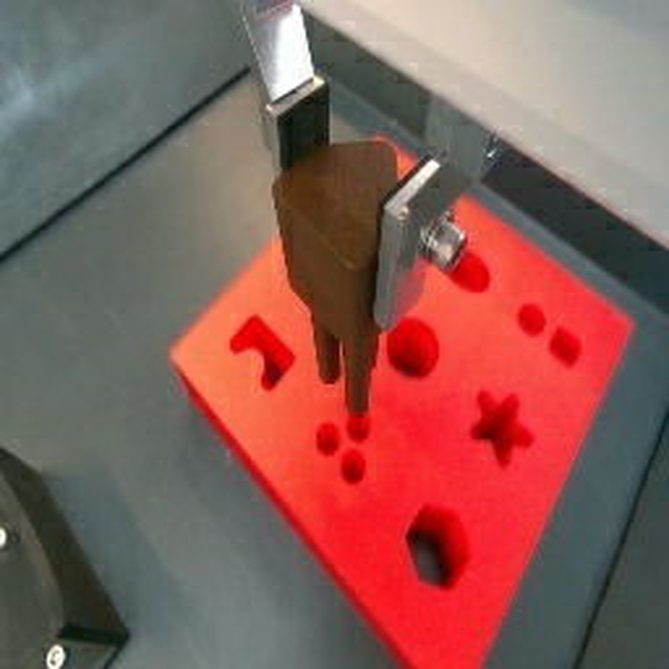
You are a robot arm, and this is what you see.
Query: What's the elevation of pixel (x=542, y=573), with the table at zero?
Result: 0 millimetres.
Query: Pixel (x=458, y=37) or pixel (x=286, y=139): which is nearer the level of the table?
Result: Pixel (x=286, y=139).
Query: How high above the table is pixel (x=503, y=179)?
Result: 15 millimetres.
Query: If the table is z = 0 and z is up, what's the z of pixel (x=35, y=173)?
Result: 26 millimetres.
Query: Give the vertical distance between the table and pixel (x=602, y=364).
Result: 49 millimetres.
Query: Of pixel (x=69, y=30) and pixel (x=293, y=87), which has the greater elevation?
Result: Pixel (x=293, y=87).
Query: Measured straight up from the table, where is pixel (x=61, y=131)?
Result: 36 millimetres.
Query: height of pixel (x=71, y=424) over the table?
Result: 0 millimetres.
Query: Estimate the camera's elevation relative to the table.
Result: 289 millimetres.
